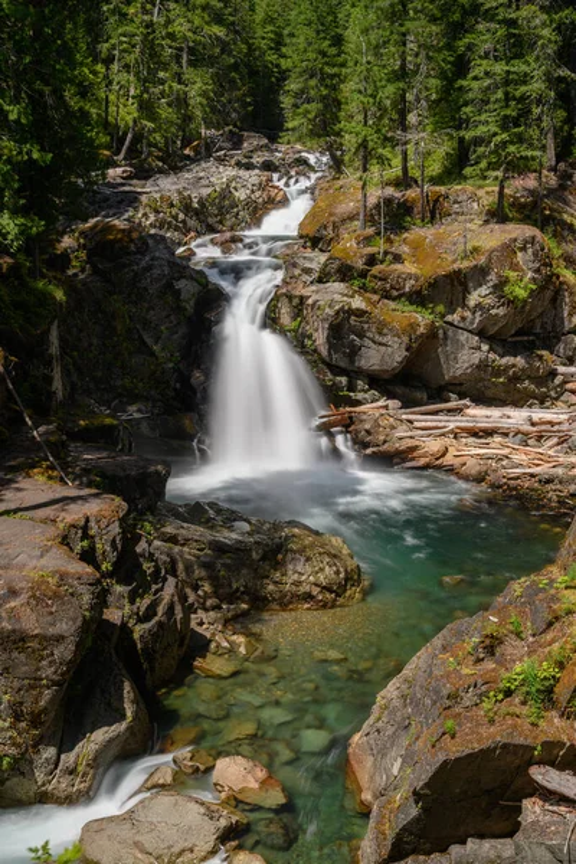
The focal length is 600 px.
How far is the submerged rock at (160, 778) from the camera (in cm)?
653.9
